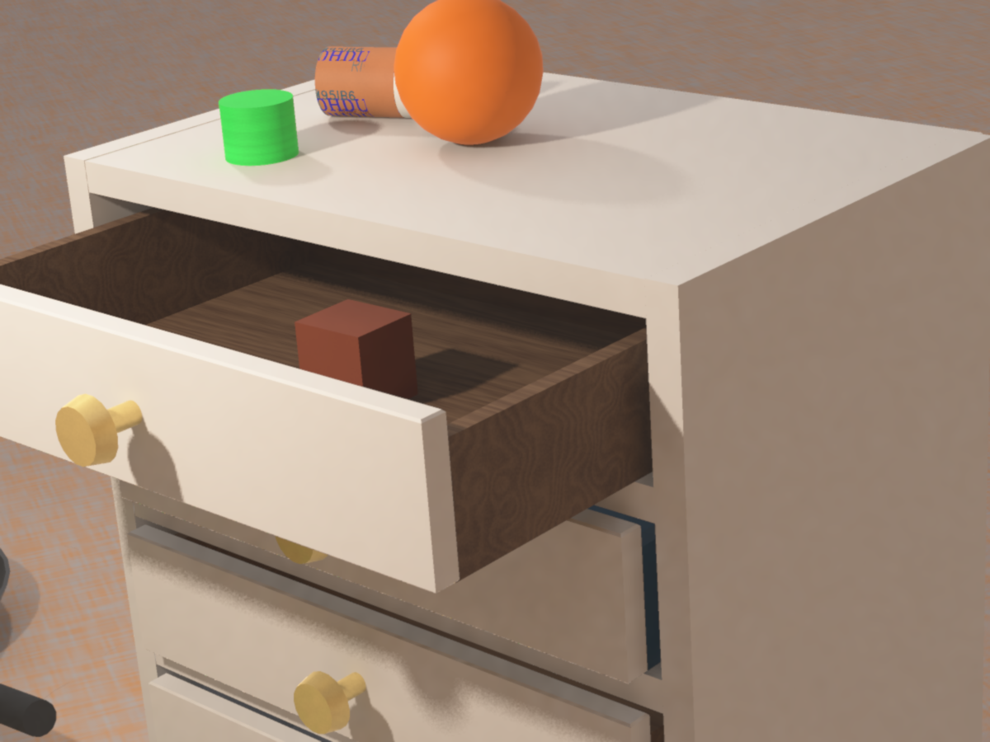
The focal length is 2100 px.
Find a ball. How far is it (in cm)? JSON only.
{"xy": [469, 69], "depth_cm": 90.8}
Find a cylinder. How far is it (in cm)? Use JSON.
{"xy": [258, 127], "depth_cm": 93.3}
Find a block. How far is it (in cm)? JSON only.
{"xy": [360, 347], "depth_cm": 85.2}
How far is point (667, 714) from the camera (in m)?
0.824
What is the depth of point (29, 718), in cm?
121.5
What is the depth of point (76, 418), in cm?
78.1
